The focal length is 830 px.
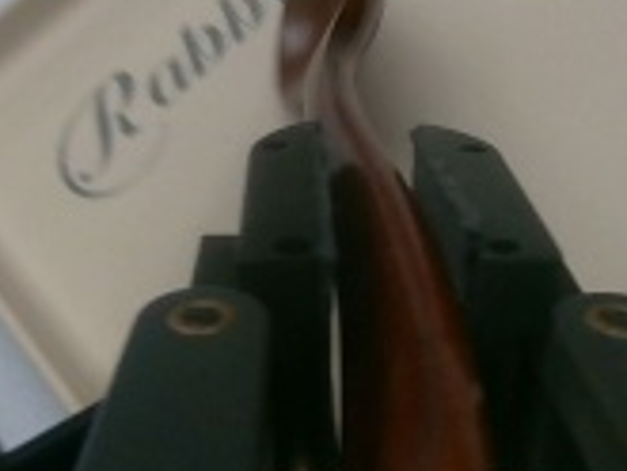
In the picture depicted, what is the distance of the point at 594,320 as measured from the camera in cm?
7.7

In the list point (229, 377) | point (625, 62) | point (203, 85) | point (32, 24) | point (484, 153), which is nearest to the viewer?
point (229, 377)

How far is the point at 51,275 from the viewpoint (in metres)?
0.192

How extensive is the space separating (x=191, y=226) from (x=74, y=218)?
32 millimetres

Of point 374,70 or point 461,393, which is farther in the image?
point 374,70

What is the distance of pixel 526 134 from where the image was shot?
0.176 metres

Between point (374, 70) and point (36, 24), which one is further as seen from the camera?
point (36, 24)

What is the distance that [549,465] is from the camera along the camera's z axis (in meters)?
0.079

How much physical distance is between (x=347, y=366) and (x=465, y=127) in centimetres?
10.4

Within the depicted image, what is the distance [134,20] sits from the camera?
0.224m

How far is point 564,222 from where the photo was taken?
165mm

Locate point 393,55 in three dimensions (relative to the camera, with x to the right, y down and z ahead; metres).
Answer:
(0.019, -0.043, 0.195)

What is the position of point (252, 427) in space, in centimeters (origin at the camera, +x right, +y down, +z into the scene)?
(-0.5, 1.5, 6.3)

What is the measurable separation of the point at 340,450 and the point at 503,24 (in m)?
0.134

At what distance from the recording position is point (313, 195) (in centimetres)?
9.7

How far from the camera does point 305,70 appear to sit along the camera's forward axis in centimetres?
16.1

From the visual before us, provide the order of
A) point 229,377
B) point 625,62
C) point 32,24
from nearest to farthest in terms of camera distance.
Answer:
point 229,377 → point 625,62 → point 32,24

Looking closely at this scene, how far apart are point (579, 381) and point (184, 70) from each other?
16.1cm

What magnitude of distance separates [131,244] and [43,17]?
0.082m

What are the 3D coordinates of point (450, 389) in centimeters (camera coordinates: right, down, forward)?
(1.3, 1.5, 7.8)

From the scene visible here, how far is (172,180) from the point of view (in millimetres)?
195

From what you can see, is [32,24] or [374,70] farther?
[32,24]
